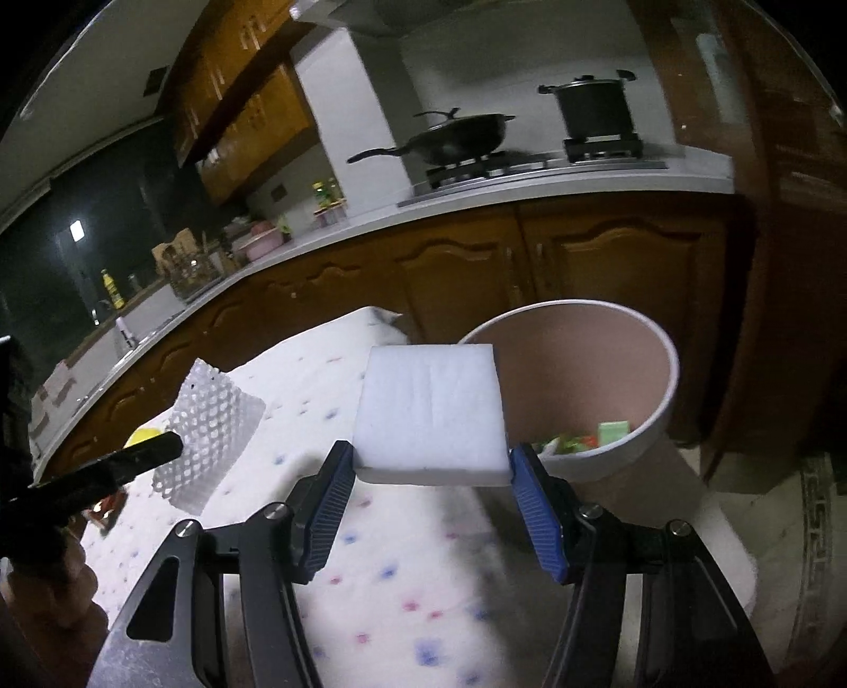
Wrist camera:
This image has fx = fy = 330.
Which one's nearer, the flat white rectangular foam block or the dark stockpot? The flat white rectangular foam block is nearer the lens.
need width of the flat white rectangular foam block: My estimate is 5.8 centimetres.
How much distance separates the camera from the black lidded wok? Roughly 76.8 centimetres.
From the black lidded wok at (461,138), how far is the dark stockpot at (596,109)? That's roughly 39.3 centimetres.
